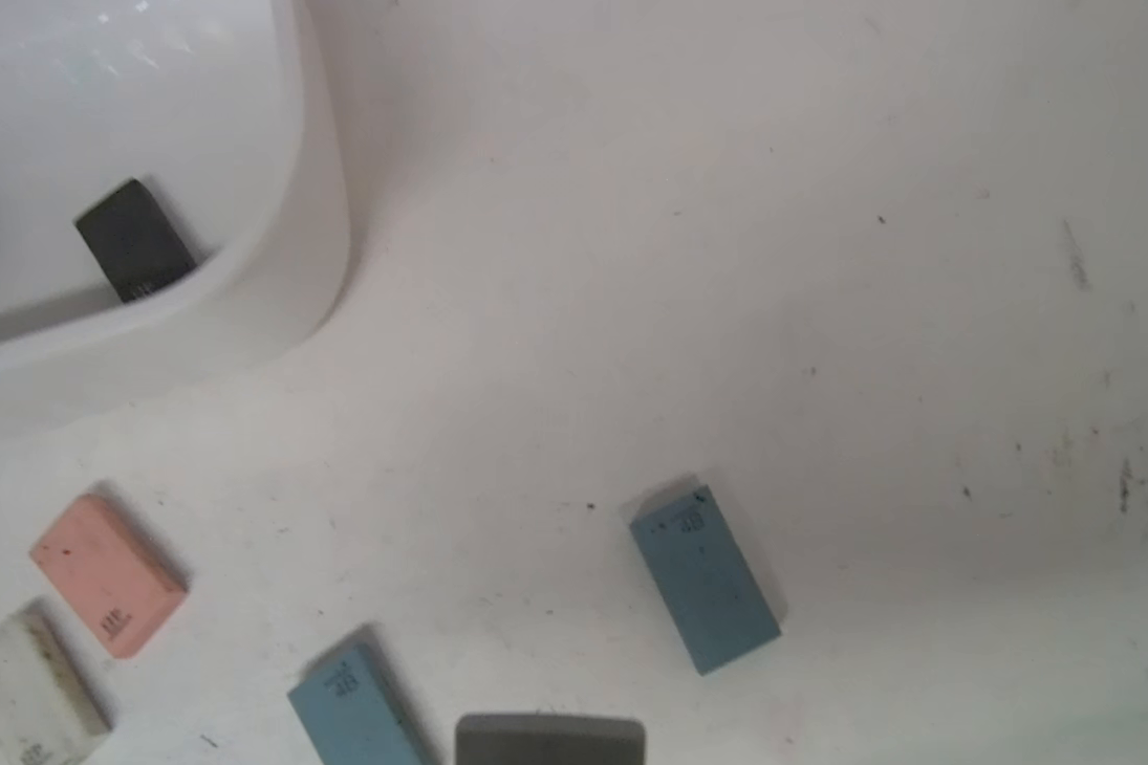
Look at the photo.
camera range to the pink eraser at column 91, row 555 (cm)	21.7
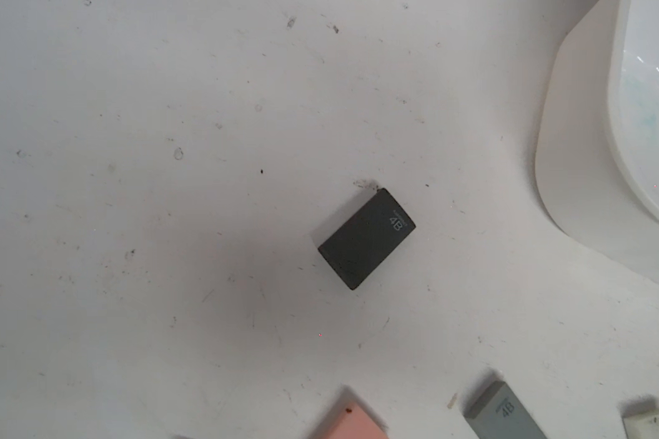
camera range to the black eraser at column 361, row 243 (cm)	19.9
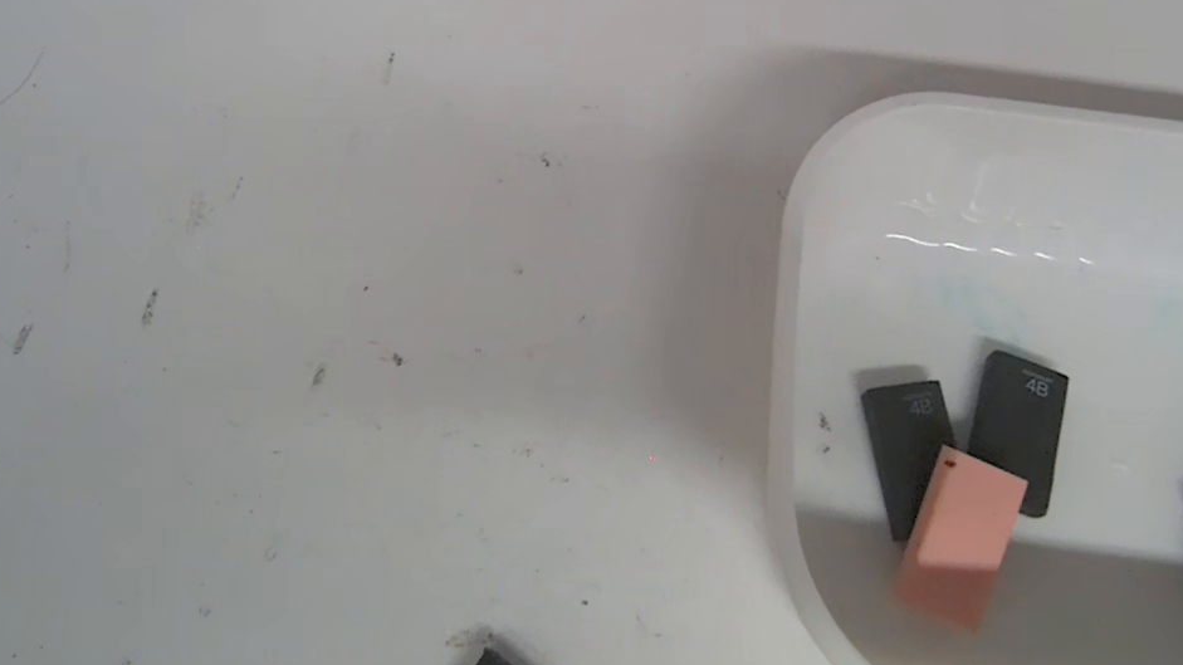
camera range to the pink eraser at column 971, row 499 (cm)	24.7
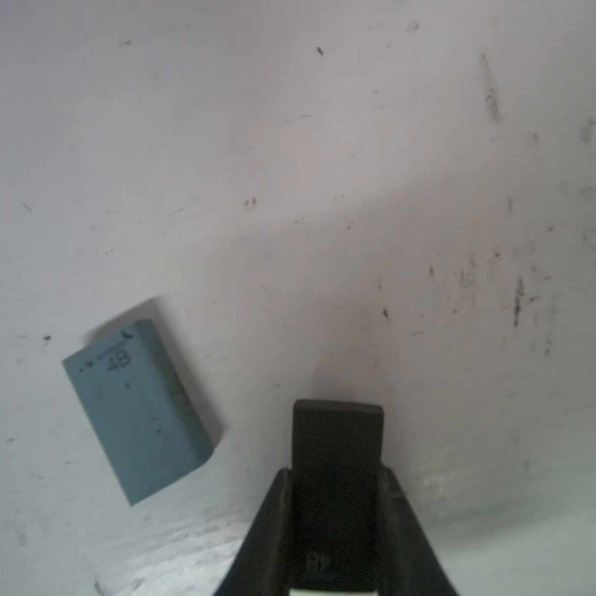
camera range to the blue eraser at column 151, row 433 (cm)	9.6
